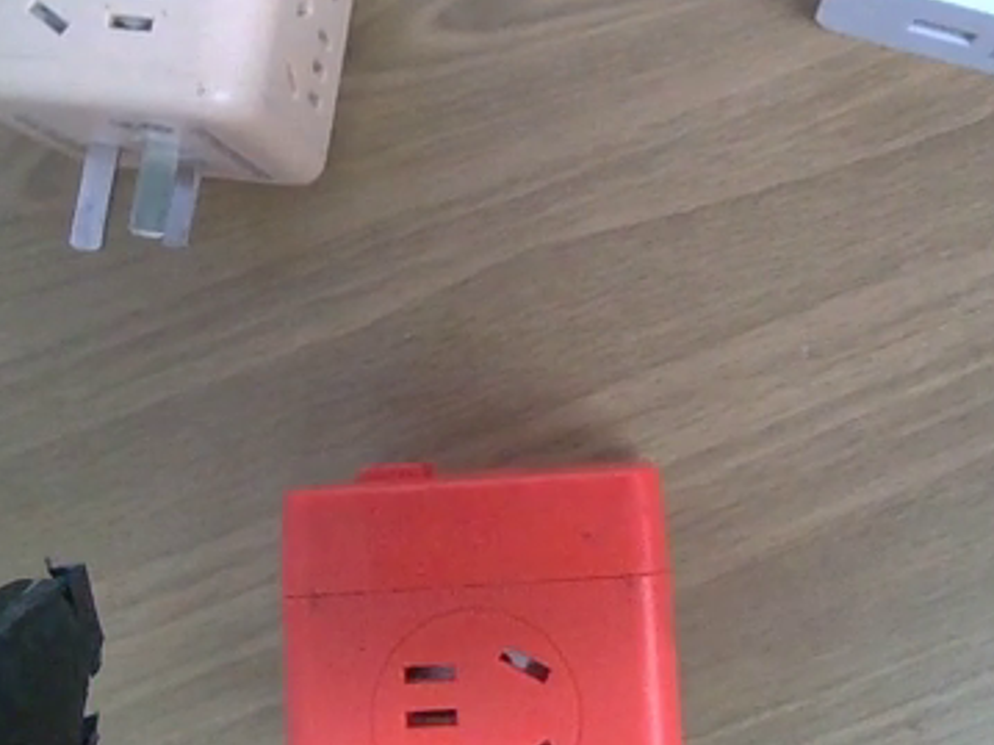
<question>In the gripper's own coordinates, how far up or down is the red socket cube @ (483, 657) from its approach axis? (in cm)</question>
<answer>down 5.0</answer>
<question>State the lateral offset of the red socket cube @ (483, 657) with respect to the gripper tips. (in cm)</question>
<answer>left 1.6</answer>
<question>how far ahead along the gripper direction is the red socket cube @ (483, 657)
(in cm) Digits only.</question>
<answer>4.7</answer>
